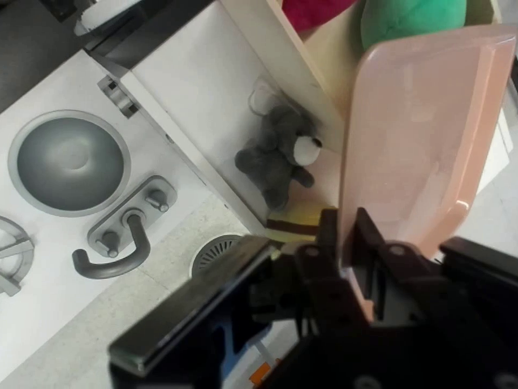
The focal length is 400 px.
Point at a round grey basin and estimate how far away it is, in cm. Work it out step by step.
Position in the image: (69, 157)
Opposite edges: (69, 111), (69, 216)
Span in pixels = 216 - 111 = 105 px
Actual span: about 15.8 cm
Depth = focal length * actual span / span in pixels = 400 * 15.8 / 105 = 60.2 cm
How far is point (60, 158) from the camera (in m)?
0.596
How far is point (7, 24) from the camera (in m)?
0.830
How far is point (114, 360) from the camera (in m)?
0.083
